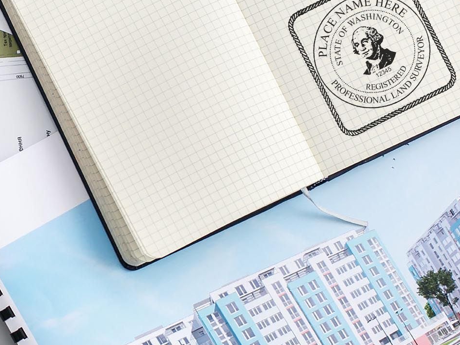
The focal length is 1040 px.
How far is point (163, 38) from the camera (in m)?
0.569
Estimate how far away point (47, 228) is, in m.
0.587
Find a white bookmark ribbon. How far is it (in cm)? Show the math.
Position in the image: (334, 214)
Opposite edges: (300, 191), (367, 227)
Apparent size = √((367 - 300)² + (227 - 191)²) = 76 px
True size ≈ 4.4 cm
Depth = focal length × true size / apparent size = 1040 × 4.4 / 76 = 60.2 cm
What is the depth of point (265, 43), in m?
0.582
